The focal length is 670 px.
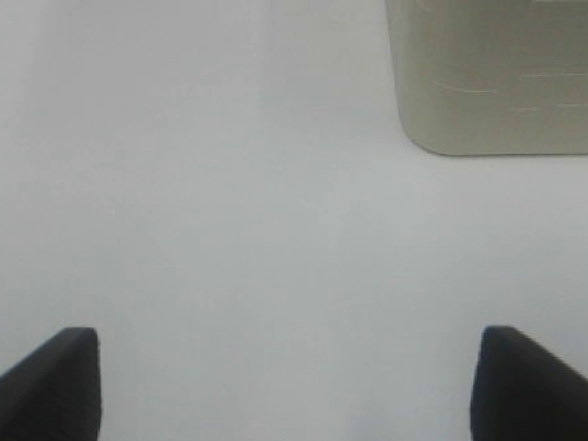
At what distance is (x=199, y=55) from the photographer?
452 mm

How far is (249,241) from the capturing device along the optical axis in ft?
1.24

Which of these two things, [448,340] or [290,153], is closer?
[448,340]

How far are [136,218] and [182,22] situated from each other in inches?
6.40

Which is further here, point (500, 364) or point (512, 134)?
point (512, 134)

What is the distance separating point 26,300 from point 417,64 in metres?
0.25

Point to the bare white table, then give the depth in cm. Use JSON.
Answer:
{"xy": [194, 171], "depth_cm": 40.2}

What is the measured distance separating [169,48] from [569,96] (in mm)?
258

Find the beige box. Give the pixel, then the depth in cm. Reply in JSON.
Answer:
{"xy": [540, 24], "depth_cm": 31.1}

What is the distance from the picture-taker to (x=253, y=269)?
0.37 meters

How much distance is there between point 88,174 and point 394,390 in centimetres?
21.7

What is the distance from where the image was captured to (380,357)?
1.120 feet

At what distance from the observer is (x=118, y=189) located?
1.301 feet

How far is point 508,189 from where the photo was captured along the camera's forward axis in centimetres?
39.4

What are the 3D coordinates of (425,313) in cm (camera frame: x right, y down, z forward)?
(6.9, 4.9, 35.3)

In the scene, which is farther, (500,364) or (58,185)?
(58,185)

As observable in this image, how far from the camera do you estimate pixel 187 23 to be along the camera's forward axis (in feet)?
1.54

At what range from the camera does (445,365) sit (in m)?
0.34

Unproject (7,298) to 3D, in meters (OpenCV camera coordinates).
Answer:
(-0.154, 0.042, 0.361)
